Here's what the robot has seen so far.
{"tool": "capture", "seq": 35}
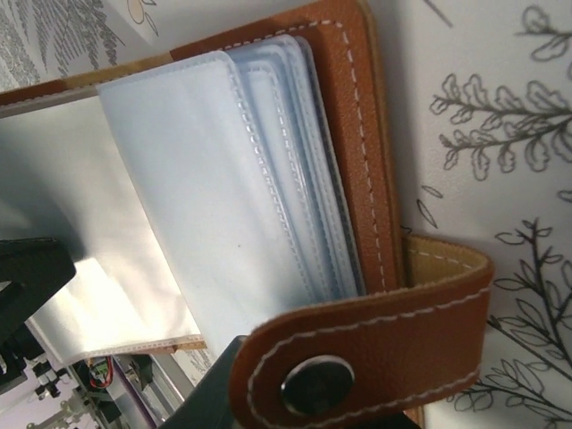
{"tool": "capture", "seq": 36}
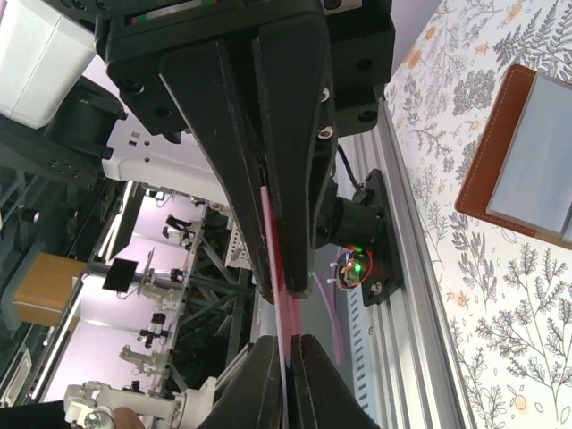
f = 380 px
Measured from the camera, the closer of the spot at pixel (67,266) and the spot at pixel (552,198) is the spot at pixel (552,198).
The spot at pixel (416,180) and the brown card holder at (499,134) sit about 22.4cm from each other.
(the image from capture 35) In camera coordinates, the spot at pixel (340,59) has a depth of 6.0cm.
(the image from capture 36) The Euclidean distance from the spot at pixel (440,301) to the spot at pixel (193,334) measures 335.3cm.
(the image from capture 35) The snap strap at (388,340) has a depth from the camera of 5.4cm.
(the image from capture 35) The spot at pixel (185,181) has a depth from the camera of 9.6cm.
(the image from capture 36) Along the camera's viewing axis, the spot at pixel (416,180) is 47.3cm out.
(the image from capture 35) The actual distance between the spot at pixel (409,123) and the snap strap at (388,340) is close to 3.4cm.
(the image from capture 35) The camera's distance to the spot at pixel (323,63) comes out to 6.2cm.
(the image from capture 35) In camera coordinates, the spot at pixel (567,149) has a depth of 4.8cm.
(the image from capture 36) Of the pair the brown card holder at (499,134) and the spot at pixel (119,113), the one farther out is the spot at pixel (119,113).
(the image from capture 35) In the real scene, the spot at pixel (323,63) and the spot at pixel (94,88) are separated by 7.0cm, point to point.
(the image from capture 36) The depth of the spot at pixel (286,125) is 10.9cm.
